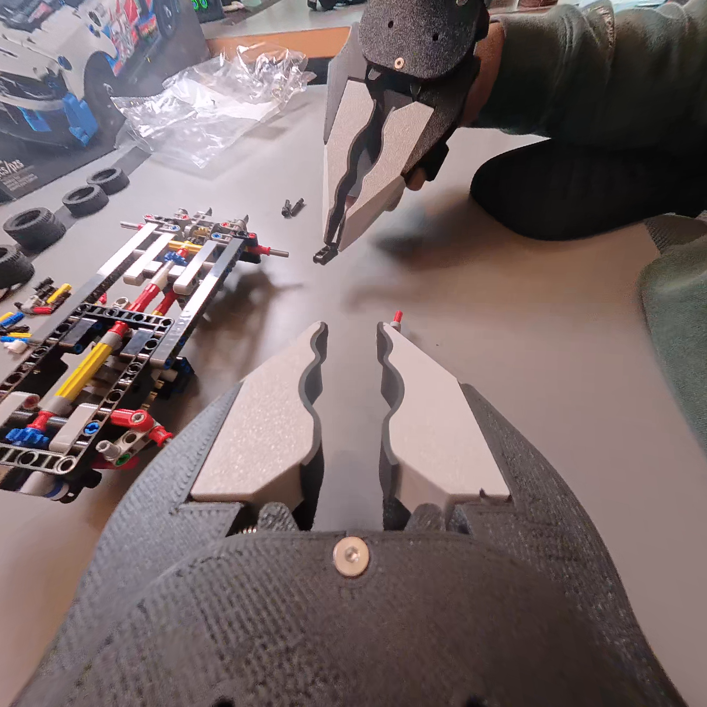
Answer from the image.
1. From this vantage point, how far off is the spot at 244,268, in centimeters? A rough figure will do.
26 centimetres
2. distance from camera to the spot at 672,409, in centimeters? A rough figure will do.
16 centimetres
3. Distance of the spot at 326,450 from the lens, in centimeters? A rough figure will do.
17 centimetres
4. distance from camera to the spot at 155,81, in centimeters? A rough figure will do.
45 centimetres
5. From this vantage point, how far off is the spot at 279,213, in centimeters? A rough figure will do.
31 centimetres
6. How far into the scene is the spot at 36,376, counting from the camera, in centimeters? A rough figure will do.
15 centimetres
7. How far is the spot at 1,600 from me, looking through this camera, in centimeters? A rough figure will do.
14 centimetres
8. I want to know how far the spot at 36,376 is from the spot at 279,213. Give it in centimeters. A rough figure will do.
24 centimetres
